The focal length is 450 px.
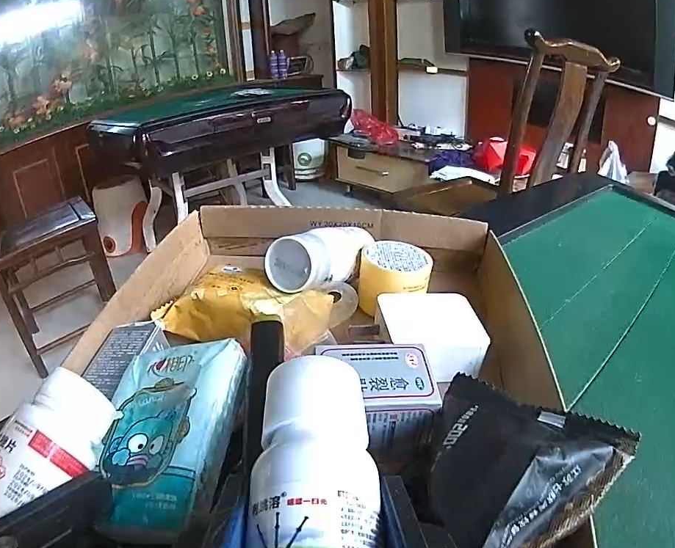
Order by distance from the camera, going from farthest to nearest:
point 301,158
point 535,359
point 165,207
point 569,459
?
point 301,158 > point 165,207 > point 535,359 > point 569,459

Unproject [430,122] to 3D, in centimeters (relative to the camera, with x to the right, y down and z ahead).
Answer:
(58.4, -98.4, 274.6)

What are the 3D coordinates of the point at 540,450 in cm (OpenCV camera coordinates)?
(5.9, 4.8, 11.3)

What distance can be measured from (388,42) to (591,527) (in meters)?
2.96

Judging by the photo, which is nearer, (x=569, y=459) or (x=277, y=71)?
(x=569, y=459)

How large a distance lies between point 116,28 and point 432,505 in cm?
313.0

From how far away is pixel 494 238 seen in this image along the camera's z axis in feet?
0.91

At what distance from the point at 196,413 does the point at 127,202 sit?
236.5 cm

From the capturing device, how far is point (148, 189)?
2.20 metres

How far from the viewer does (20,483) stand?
9.7 centimetres

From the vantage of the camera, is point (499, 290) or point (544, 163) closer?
point (499, 290)

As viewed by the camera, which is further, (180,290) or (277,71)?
(277,71)

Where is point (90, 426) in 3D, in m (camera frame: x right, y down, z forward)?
(-0.080, 0.046, 0.124)

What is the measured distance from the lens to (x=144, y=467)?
0.12 metres

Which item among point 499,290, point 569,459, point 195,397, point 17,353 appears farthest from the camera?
point 17,353

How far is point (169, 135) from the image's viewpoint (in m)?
1.34

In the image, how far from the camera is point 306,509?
0.284 feet

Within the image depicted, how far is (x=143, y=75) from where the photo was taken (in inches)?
101.74

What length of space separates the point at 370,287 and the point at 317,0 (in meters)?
3.35

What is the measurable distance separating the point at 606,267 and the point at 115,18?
3.04 m

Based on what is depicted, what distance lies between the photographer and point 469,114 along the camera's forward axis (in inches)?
98.92

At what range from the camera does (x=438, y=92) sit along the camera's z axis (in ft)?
8.61

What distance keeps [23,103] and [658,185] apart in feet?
10.85
